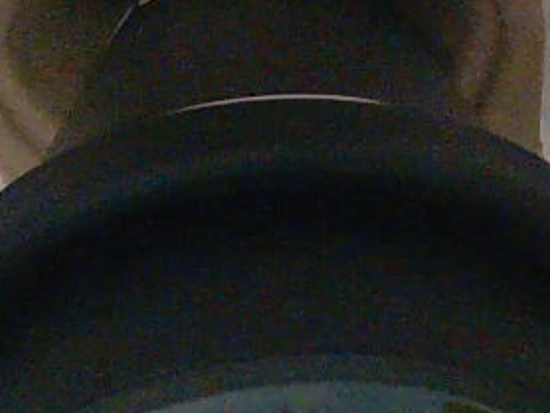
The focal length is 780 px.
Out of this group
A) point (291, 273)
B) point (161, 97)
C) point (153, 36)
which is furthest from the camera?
point (153, 36)

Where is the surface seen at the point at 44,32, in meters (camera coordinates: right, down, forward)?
(-0.041, -0.031, 0.139)

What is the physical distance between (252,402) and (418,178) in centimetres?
2.4

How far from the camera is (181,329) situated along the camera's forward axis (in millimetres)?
63

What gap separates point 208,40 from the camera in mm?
105

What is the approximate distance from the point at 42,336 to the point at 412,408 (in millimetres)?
33

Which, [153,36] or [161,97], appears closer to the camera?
[161,97]

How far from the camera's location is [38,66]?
14.3 cm

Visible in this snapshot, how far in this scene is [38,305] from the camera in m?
0.073

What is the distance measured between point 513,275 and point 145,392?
0.118 feet

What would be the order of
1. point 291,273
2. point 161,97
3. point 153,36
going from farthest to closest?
point 153,36 > point 161,97 > point 291,273

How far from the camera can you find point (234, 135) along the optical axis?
0.071m

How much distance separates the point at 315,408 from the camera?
0.210 ft

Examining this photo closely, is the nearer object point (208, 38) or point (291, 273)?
point (291, 273)

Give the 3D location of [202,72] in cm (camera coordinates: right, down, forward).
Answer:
(-0.9, -1.6, 9.5)

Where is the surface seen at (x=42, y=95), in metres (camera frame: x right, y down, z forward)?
(-0.043, -0.020, 0.146)

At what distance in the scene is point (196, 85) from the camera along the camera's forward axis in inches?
3.59

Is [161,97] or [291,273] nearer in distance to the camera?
[291,273]

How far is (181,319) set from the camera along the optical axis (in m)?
0.064

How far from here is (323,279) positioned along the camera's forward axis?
0.066 meters

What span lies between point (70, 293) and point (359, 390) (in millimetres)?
28

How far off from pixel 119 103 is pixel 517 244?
0.168 ft
